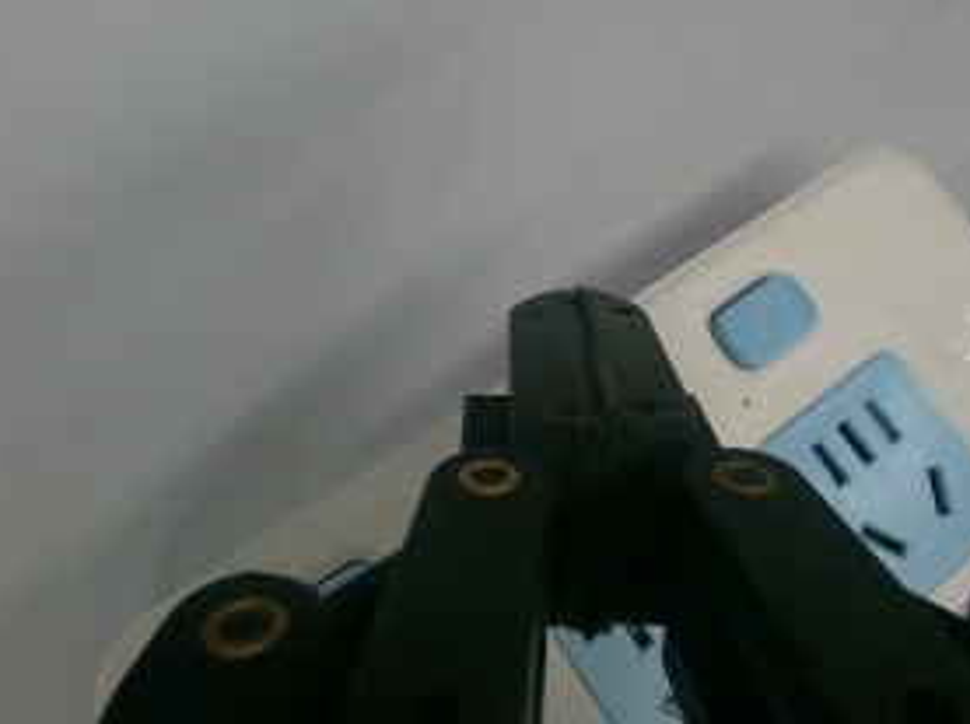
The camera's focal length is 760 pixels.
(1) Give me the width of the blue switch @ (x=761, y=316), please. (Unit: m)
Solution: 0.012 meters
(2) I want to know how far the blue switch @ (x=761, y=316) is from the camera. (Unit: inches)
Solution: 5.1 inches
